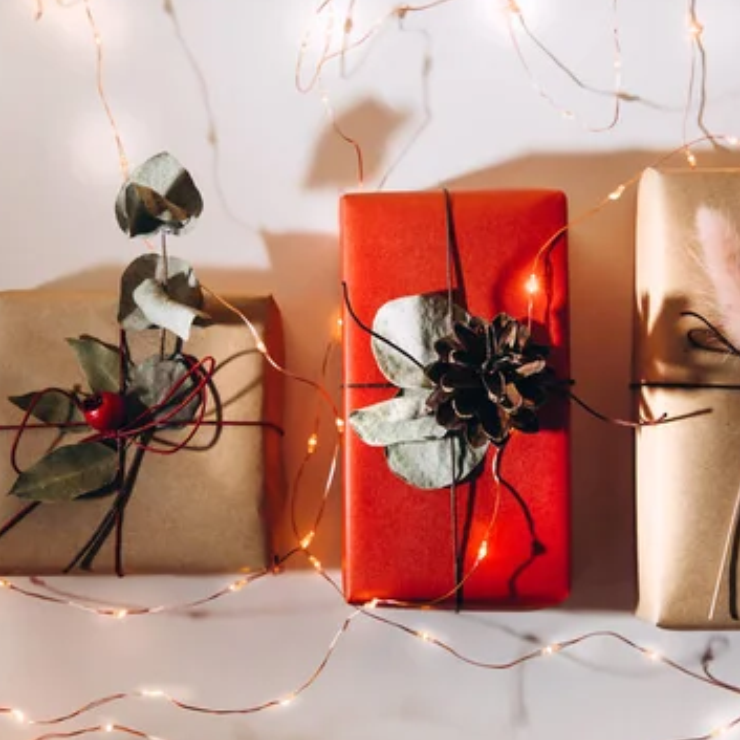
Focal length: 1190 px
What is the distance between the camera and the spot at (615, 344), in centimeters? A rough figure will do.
58cm.
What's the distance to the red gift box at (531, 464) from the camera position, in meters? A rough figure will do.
0.53m.
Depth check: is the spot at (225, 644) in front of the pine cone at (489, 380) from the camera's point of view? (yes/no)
No.
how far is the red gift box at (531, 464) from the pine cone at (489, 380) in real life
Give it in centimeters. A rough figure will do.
6cm.
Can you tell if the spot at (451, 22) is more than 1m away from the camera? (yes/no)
No.
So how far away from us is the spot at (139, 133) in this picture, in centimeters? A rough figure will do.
60cm.
